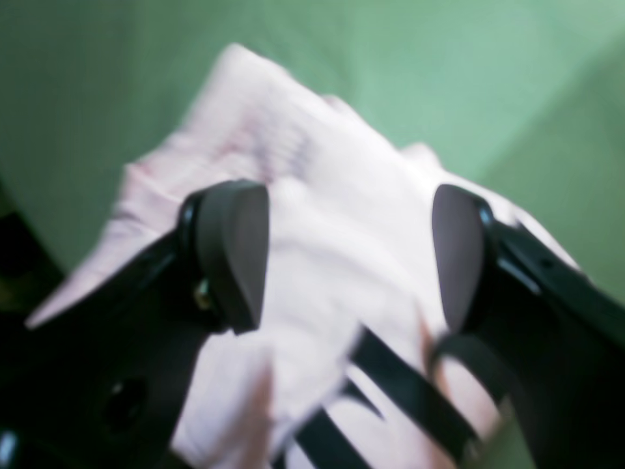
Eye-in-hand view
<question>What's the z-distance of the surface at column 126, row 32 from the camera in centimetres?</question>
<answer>About 30.3cm</answer>
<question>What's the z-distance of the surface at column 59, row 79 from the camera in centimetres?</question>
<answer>About 29.9cm</answer>
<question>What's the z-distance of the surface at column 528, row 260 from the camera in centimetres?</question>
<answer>About 6.9cm</answer>
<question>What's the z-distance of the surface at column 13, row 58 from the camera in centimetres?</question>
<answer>About 31.4cm</answer>
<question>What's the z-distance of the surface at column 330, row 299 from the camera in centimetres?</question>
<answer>About 20.6cm</answer>
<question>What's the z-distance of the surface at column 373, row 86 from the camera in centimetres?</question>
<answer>About 25.2cm</answer>
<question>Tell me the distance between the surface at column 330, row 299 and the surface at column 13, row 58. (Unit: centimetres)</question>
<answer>About 32.9cm</answer>
